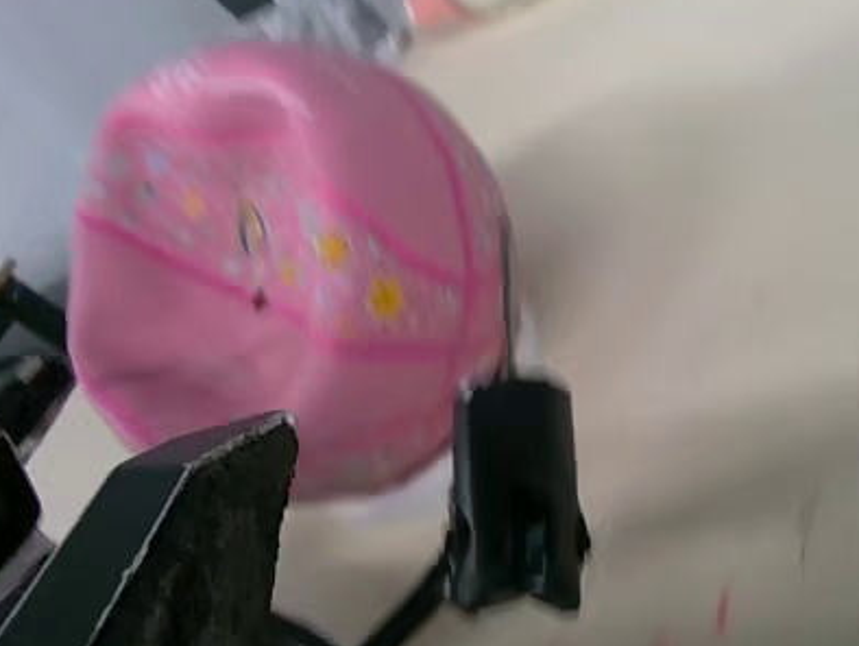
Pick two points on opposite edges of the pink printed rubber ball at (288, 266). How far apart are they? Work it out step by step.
Actual size ≈ 15.7 cm
Edges: (79, 203), (505, 332)
Apparent size = √((505 - 79)² + (332 - 203)²) = 445 px
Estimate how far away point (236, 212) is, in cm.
28.4
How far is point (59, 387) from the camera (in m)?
0.24
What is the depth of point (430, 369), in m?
0.27
